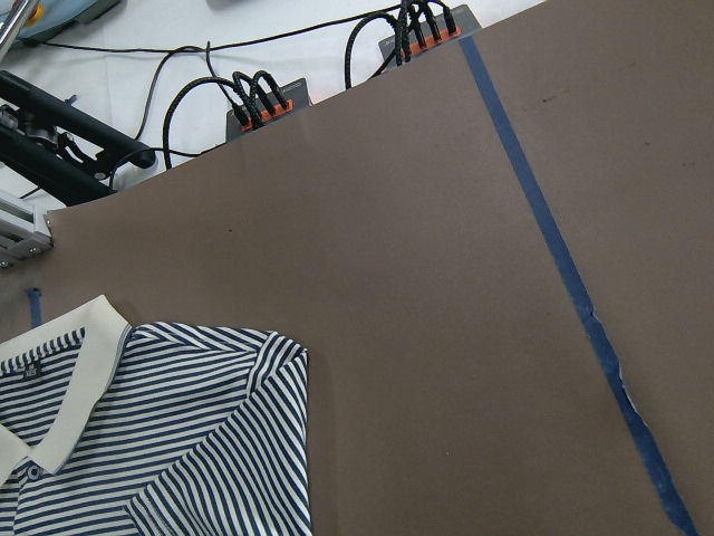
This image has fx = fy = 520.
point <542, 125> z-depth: 35 cm
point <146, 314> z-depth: 40 cm
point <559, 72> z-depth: 36 cm
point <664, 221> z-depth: 31 cm
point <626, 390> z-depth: 29 cm
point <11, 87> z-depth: 44 cm
